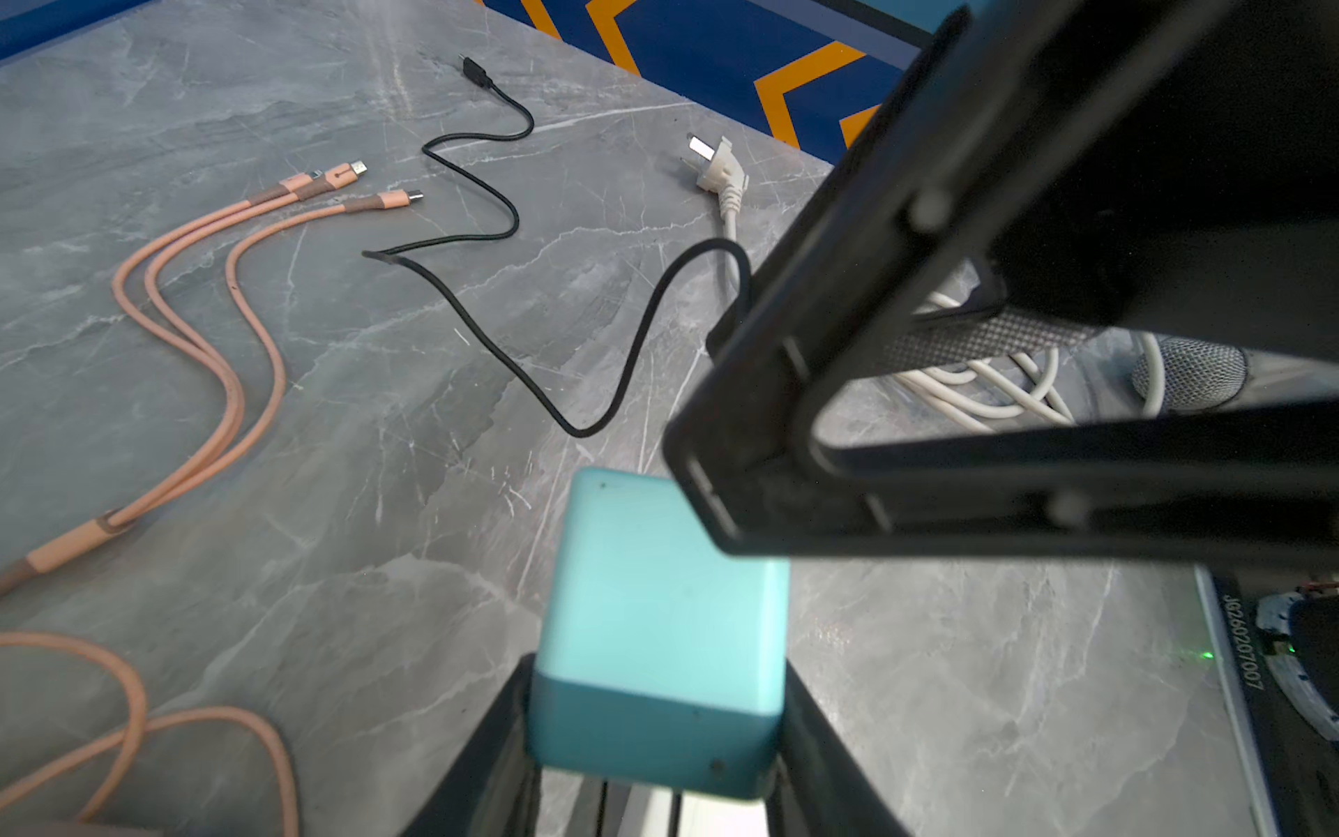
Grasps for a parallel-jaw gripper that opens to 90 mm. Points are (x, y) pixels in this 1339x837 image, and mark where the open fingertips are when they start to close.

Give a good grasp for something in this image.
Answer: [[650, 263], [689, 296]]

